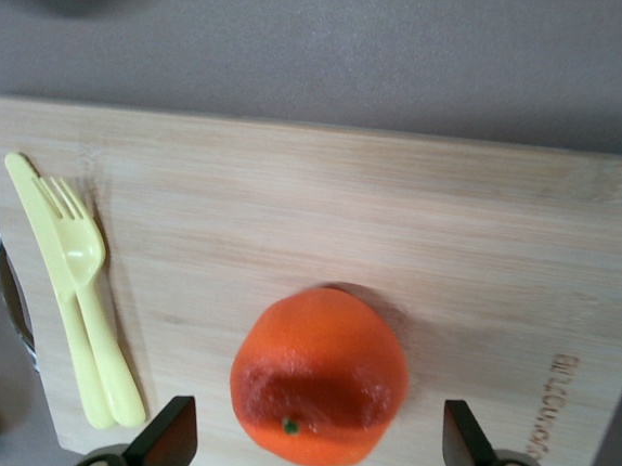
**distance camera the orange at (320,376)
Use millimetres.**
The camera is separated from the orange at (320,376) by 156 mm.

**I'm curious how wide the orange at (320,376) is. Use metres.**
The real width of the orange at (320,376) is roughly 0.069 m.

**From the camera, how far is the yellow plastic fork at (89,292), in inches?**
Relative to the camera, the yellow plastic fork at (89,292) sits at a depth of 8.8 in.

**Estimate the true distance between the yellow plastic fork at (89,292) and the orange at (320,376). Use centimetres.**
A string stretched from the yellow plastic fork at (89,292) to the orange at (320,376) would measure 14.7 cm.

